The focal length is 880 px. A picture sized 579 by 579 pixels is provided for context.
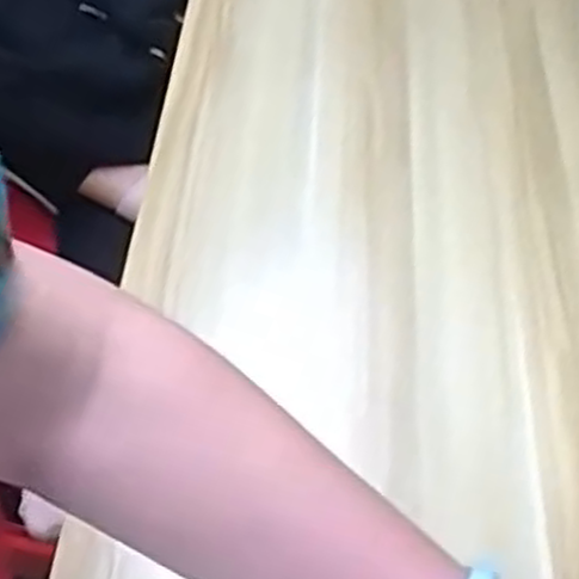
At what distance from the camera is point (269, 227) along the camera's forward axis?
33.10 inches

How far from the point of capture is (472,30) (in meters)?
0.949

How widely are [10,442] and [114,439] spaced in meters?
0.033

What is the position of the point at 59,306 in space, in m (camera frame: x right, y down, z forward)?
(-0.074, 0.005, 0.293)

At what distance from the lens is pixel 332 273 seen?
809mm

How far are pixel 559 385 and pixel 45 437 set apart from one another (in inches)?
17.35

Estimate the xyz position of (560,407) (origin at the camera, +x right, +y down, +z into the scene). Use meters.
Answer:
(0.197, 0.086, 0.628)

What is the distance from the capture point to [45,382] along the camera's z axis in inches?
11.56

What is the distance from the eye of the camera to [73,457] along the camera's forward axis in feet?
0.985

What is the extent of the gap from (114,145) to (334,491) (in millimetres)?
625

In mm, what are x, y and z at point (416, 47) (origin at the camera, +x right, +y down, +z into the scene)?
(138, -265, 940)

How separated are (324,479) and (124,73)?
667mm

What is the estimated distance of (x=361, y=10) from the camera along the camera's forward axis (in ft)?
3.102

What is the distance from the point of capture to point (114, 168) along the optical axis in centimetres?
86.3

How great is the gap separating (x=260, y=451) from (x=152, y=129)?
2.088 ft

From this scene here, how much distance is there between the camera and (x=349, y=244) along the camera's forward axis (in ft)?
2.685

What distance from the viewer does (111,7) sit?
0.882m

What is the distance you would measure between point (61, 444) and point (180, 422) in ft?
0.127
